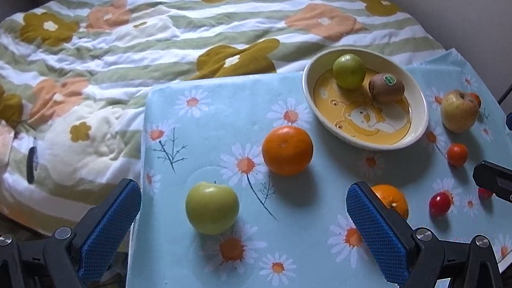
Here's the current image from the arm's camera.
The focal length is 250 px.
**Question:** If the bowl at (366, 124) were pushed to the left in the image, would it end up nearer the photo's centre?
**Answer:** yes

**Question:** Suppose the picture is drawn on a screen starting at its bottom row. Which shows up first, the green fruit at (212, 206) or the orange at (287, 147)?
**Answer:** the green fruit

